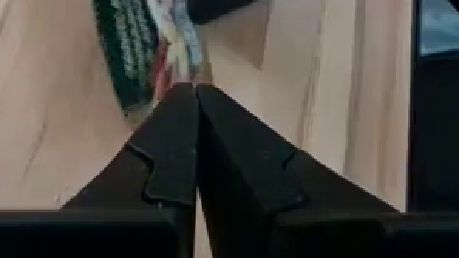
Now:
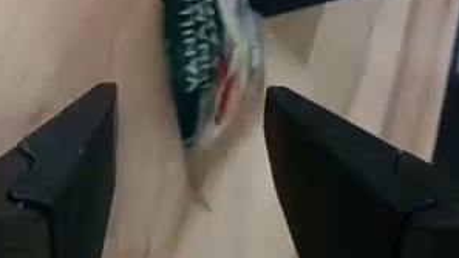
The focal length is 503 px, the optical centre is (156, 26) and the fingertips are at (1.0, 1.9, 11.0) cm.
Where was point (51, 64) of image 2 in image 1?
[46, 91]
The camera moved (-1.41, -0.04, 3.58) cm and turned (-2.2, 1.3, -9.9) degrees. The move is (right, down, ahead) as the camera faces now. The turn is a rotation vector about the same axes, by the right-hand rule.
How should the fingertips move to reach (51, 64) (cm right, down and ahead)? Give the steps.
Match in image 1: (46, 91)
Lens distortion: small
Without the rotation = (46, 91) rotated by (2.2, -1.3, 9.9) degrees = (27, 51)
Disparity in x = 27 − 51 = -24 px
Pixels from centre = 27 − 156 = -129 px
Depth = (focal length × move right − pixels from centre × move ahead) / disparity = (503 × (-1.41) − (-129) × 3.58) / (-24) = (-709.23 − (-461.82)) / (-24) = -247.41 / (-24) = 10.3 cm
Right of the camera = (x − centre x) × depth / focal length = (51 − 156) × 10.3 / 503 = -2.2 cm
Down from the camera = (y − centre y) × depth / focal length = (64 − 26) × 10.3 / 503 = 0.8 cm
Offset = (right, down, depth) − fingertips = (-2.2, 0.8, 10.3) − (1.0, 1.9, 11.0) = (-3.2, -1.1, -0.7) cm
Is that point where the fingertips would close? maybe
